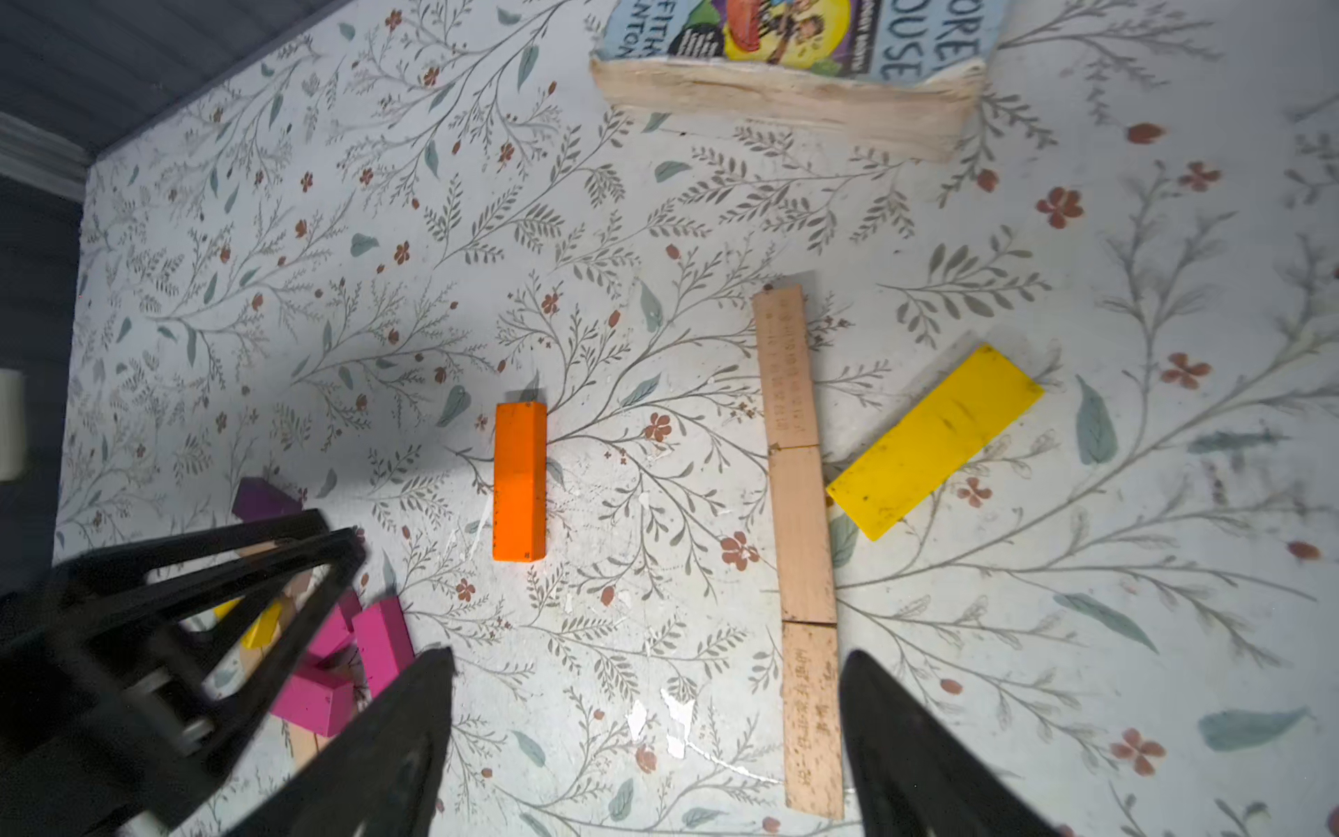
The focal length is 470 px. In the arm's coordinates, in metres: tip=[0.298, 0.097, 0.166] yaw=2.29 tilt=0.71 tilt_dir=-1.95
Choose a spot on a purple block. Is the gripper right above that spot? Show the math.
Purple block: at (259, 500)
Going straight down, the gripper lands at: (762, 567)
Gap right in the picture ≈ -0.386 m
Gap up in the picture ≈ 0.024 m
Picture right, in the arm's axes = (cos(yaw), sin(yaw)) = (cos(2.29), sin(2.29)) = (-0.659, 0.752)
Picture up, in the arm's axes = (-sin(yaw), cos(yaw)) = (-0.752, -0.659)
Move = gap right · picture right + gap up · picture up = -0.386 · (-0.659, 0.752) + 0.024 · (-0.752, -0.659) = (0.236, -0.306) m
Target = tip + move = (0.298, 0.097) + (0.236, -0.306) = (0.534, -0.209) m
Length of the move = √(0.236² + (-0.306)²) = 0.386 m
Lined up (within 0.02 m)? 0.386 ≥ 0.02, so no
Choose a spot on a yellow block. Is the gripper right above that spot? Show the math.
Yellow block: at (936, 437)
Going straight down, the gripper lands at: (762, 567)
Gap right in the picture ≈ 0.078 m
Gap up in the picture ≈ 0.058 m
Picture right, in the arm's axes = (cos(yaw), sin(yaw)) = (cos(2.29), sin(2.29)) = (-0.659, 0.752)
Picture up, in the arm's axes = (-sin(yaw), cos(yaw)) = (-0.752, -0.659)
Move = gap right · picture right + gap up · picture up = 0.078 · (-0.659, 0.752) + 0.058 · (-0.752, -0.659) = (-0.095, 0.020) m
Target = tip + move = (0.298, 0.097) + (-0.095, 0.020) = (0.203, 0.117) m
Length of the move = √((-0.095)² + 0.020²) = 0.097 m
Lined up (within 0.02 m)? 0.097 ≥ 0.02, so no
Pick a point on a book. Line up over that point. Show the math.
Book: at (782, 102)
Going straight down, the gripper lands at: (762, 567)
Gap right in the picture ≈ 0.021 m
Gap up in the picture ≈ 0.213 m
Picture right, in the arm's axes = (cos(yaw), sin(yaw)) = (cos(2.29), sin(2.29)) = (-0.659, 0.752)
Picture up, in the arm's axes = (-sin(yaw), cos(yaw)) = (-0.752, -0.659)
Move = gap right · picture right + gap up · picture up = 0.021 · (-0.659, 0.752) + 0.213 · (-0.752, -0.659) = (-0.174, -0.125) m
Target = tip + move = (0.298, 0.097) + (-0.174, -0.125) = (0.124, -0.028) m
Length of the move = √((-0.174)² + (-0.125)²) = 0.214 m
Lined up already (within 0.02 m)? 0.214 ≥ 0.02, so no
